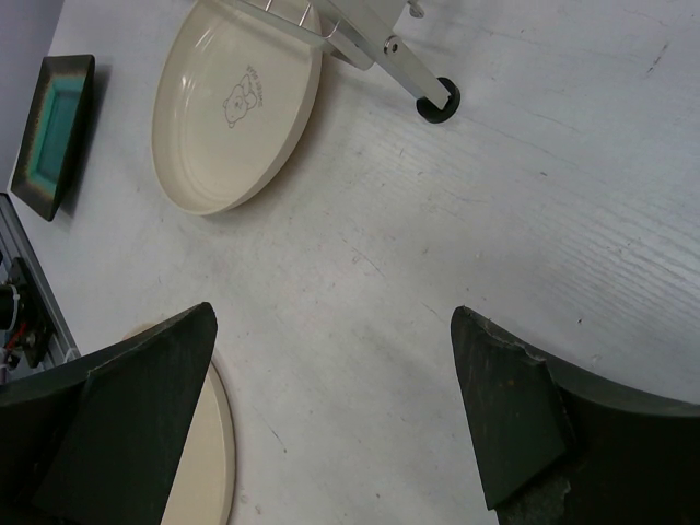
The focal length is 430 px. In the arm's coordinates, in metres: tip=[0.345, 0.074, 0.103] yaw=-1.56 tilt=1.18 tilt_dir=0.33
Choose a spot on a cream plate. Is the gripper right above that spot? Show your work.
Cream plate: pixel (235, 104)
Going straight down, the gripper lands at: (442, 328)
Offset right in the image: about -0.170 m
Offset up in the image: about 0.183 m
Image right, in the arm's axes = (cos(yaw), sin(yaw)) = (cos(-1.56), sin(-1.56)) = (0.011, -1.000)
Image up, in the arm's axes = (-sin(yaw), cos(yaw)) = (1.000, 0.011)
Move = offset right * image right + offset up * image up = -0.170 * (0.011, -1.000) + 0.183 * (1.000, 0.011) = (0.181, 0.172) m
New position = tip + move = (0.345, 0.074) + (0.181, 0.172) = (0.526, 0.246) m
Distance to move = sqrt(0.181^2 + 0.172^2) = 0.250 m
Lined up (within 0.02 m)? 0.250 >= 0.02, so no
